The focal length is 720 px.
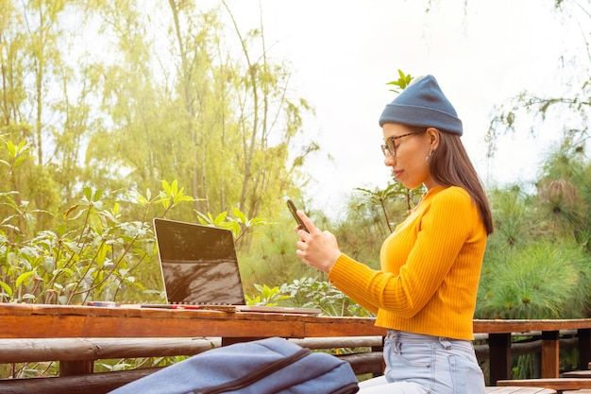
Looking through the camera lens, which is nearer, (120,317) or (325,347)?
(120,317)

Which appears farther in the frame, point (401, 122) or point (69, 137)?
point (69, 137)

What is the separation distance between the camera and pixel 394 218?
4.98 meters

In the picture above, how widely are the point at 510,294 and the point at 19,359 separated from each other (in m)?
2.88

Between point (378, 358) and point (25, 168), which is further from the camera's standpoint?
point (25, 168)

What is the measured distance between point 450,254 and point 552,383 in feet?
3.76

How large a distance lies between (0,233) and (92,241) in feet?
1.00

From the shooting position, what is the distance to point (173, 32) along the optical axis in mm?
10562

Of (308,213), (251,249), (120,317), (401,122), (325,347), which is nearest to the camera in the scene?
(120,317)

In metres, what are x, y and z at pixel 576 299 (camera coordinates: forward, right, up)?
(4.24, 1.66, -0.60)

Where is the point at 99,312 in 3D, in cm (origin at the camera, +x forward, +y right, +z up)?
(96, -26, -15)

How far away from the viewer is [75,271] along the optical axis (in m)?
2.48

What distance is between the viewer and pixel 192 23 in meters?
10.5

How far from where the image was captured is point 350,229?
16.7ft

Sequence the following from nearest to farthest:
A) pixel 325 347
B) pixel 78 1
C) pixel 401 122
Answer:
pixel 401 122
pixel 325 347
pixel 78 1

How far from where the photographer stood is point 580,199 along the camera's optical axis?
4719mm

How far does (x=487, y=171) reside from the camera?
17.6 feet

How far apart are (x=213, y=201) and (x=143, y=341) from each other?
29.2 ft

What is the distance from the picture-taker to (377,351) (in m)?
2.97

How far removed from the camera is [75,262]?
2430 mm

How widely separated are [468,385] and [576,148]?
448 centimetres

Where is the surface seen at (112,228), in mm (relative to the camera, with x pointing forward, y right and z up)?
(2271, -577, -98)

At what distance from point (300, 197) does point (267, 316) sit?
4.24 meters
